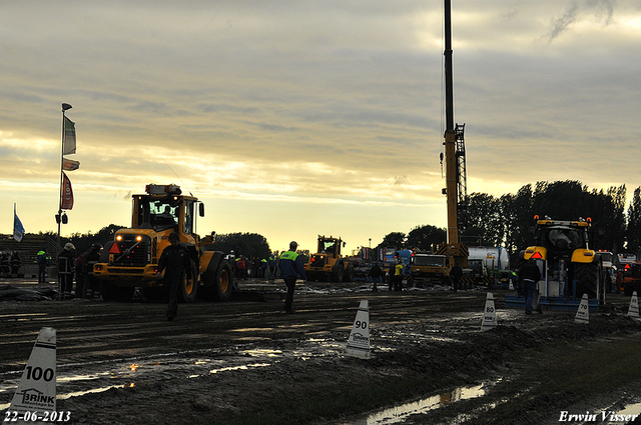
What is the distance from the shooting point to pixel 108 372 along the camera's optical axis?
8578 mm

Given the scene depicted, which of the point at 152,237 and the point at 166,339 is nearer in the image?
the point at 166,339

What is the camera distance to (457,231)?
4338 centimetres

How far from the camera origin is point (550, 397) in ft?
29.0

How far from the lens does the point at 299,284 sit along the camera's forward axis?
147ft

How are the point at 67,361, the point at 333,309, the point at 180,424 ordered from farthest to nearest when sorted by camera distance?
1. the point at 333,309
2. the point at 67,361
3. the point at 180,424

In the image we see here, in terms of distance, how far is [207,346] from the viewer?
11219 mm

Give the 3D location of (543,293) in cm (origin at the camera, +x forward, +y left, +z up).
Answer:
(2325, -705, -257)

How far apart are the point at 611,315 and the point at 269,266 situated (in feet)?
96.2

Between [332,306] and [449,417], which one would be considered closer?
[449,417]

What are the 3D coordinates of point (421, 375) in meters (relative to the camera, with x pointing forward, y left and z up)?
(9.97, -1.36, -2.21)

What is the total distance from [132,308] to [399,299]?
12.6m

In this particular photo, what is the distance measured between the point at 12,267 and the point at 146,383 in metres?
40.2

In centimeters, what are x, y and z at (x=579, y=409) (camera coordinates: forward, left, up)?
(835, -294, -224)

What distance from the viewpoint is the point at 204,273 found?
23.1 metres

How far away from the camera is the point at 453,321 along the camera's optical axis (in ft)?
59.1

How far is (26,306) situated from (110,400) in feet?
46.1

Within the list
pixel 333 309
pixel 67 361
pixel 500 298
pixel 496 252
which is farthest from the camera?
pixel 496 252

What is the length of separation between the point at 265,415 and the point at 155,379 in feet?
5.16

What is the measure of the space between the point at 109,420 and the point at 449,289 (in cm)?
3837

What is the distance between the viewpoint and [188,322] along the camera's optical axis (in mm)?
15172

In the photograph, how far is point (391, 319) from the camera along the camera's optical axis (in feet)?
59.1

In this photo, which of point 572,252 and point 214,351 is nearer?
point 214,351
